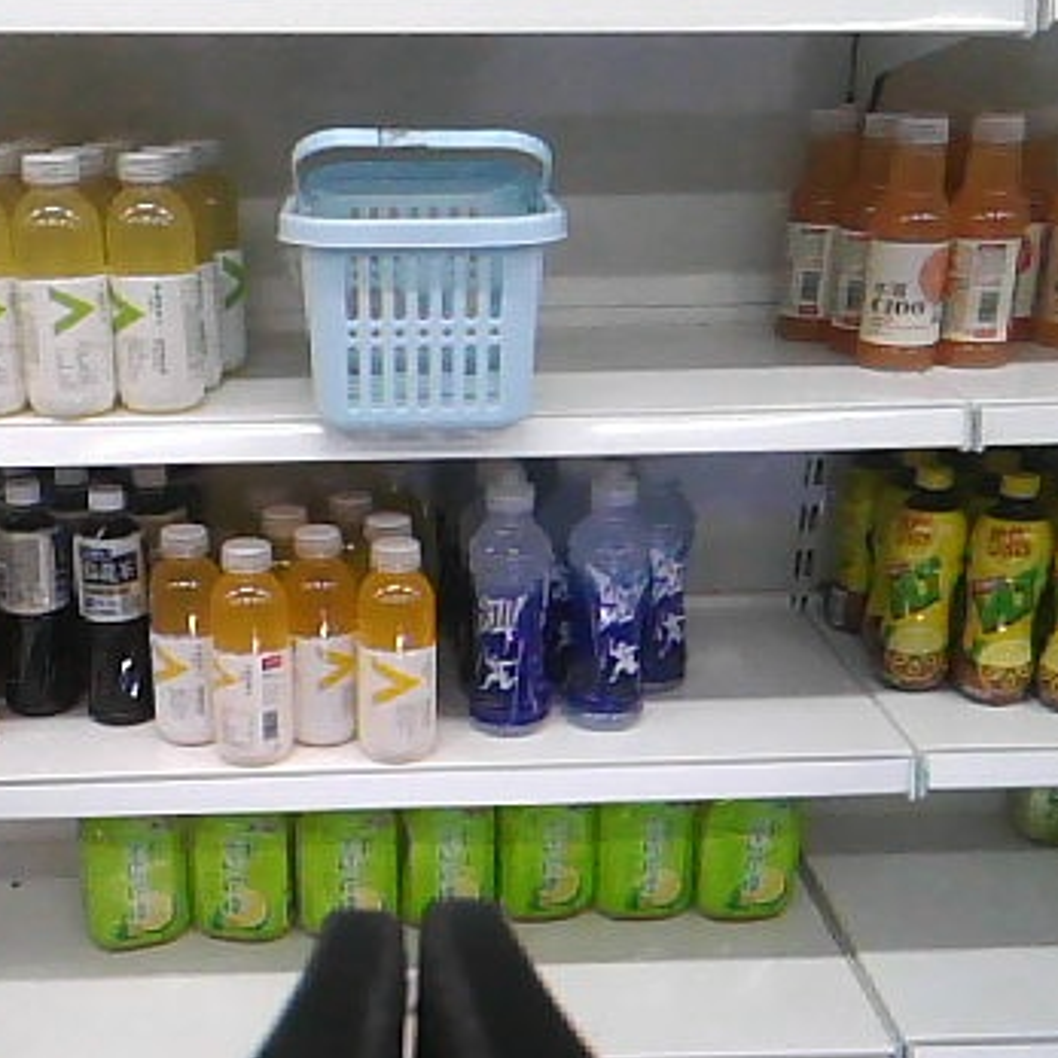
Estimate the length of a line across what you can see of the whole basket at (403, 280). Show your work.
Actual span ≈ 16.5 cm
Endpoints: (300, 280), (541, 280)
Span in the image = 541 - 300 = 241 px
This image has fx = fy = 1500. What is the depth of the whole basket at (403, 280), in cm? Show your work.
Distance from the camera = focal length × actual span / span in the image = 1500 × 16.5 / 241 = 102.7 cm
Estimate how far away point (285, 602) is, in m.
1.213
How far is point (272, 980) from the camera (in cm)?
140.3
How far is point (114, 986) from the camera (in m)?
1.393
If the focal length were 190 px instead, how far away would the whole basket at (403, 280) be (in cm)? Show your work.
Distance from the camera = focal length × actual span / span in the image = 190 × 16.5 / 241 = 13.0 cm
